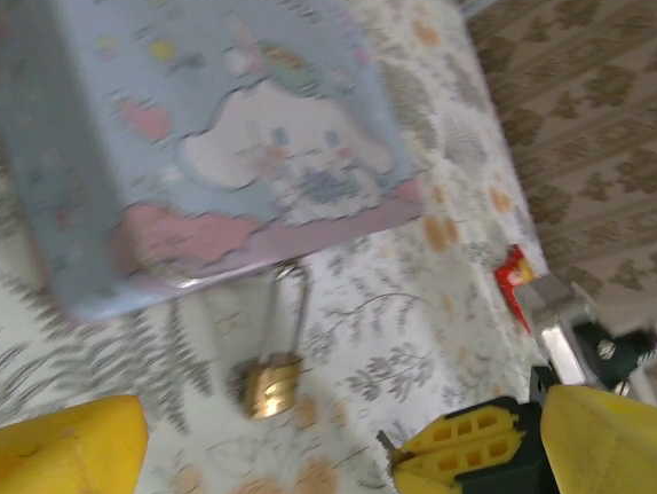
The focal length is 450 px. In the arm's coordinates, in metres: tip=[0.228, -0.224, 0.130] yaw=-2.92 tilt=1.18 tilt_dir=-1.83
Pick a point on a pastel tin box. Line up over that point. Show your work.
Pastel tin box: at (194, 134)
Spot straight below the gripper: (105, 449)
Offset right in the picture ≈ -0.026 m, ignoring height (the point only appears right of the landing spot because of the viewpoint)
Offset up in the picture ≈ 0.086 m
Picture right, in the arm's axes = (cos(yaw), sin(yaw)) = (cos(-2.92), sin(-2.92)) = (-0.976, -0.220)
Picture up, in the arm's axes = (-sin(yaw), cos(yaw)) = (0.220, -0.976)
Move = offset right × picture right + offset up × picture up = -0.026 × (-0.976, -0.220) + 0.086 × (0.220, -0.976) = (0.044, -0.078) m
New position = tip + move = (0.228, -0.224) + (0.044, -0.078) = (0.272, -0.302) m
Distance to move = √(0.044² + (-0.078)²) = 0.090 m
Lined up to begin with (within 0.02 m)? 0.090 ≥ 0.02, so no
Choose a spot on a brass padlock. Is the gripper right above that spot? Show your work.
Brass padlock: at (271, 386)
Spot straight below the gripper: (105, 449)
Offset right in the picture ≈ 0.061 m
Offset up in the picture ≈ 0.029 m
Picture right, in the arm's axes = (cos(yaw), sin(yaw)) = (cos(-2.92), sin(-2.92)) = (-0.976, -0.220)
Picture up, in the arm's axes = (-sin(yaw), cos(yaw)) = (0.220, -0.976)
Move = offset right × picture right + offset up × picture up = 0.061 × (-0.976, -0.220) + 0.029 × (0.220, -0.976) = (-0.053, -0.042) m
New position = tip + move = (0.228, -0.224) + (-0.053, -0.042) = (0.175, -0.266) m
Distance to move = √((-0.053)² + (-0.042)²) = 0.068 m
Lined up (within 0.02 m)? 0.068 ≥ 0.02, so no
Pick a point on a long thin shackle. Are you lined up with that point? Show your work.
Long thin shackle: at (290, 308)
Spot straight below the gripper: (105, 449)
Offset right in the picture ≈ 0.085 m
Offset up in the picture ≈ 0.079 m
Picture right, in the arm's axes = (cos(yaw), sin(yaw)) = (cos(-2.92), sin(-2.92)) = (-0.976, -0.220)
Picture up, in the arm's axes = (-sin(yaw), cos(yaw)) = (0.220, -0.976)
Move = offset right × picture right + offset up × picture up = 0.085 × (-0.976, -0.220) + 0.079 × (0.220, -0.976) = (-0.066, -0.096) m
New position = tip + move = (0.228, -0.224) + (-0.066, -0.096) = (0.162, -0.320) m
Distance to move = √((-0.066)² + (-0.096)²) = 0.116 m
Lined up (within 0.02 m)? 0.116 ≥ 0.02, so no
